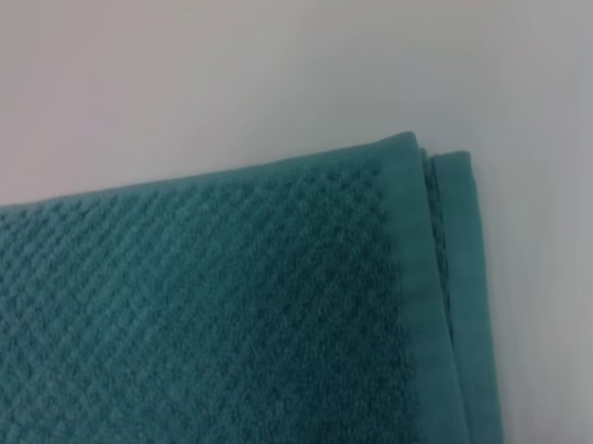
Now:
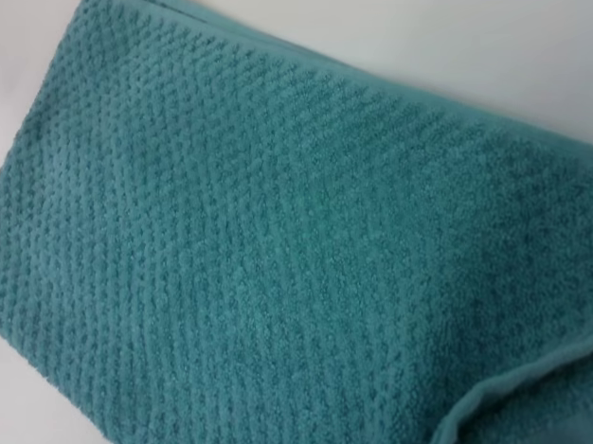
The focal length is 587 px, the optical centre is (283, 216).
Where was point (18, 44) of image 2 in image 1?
out of view
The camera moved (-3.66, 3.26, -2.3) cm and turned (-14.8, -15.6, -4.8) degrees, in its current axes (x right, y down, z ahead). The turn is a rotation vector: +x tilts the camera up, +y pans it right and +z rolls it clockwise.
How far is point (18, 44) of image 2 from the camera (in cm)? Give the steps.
Same point in image 1: out of view, so can't triangulate
Estimated depth ≈ 26.3 cm
